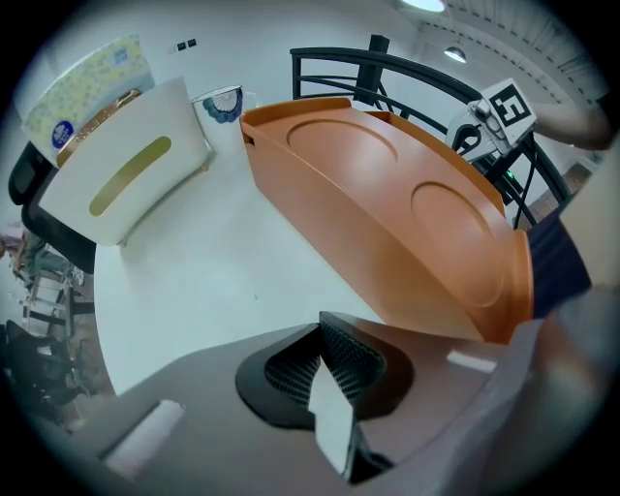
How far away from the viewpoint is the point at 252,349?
66 millimetres

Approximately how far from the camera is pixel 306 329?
0.309 feet

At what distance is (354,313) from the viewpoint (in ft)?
0.464

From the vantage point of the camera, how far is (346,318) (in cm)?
9.9

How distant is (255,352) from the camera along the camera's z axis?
2.49 inches

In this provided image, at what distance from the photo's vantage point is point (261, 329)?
0.134 m

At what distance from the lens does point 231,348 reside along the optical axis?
2.62 inches

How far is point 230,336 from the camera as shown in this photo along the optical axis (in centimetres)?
12.8

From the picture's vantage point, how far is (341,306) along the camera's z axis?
0.469 ft
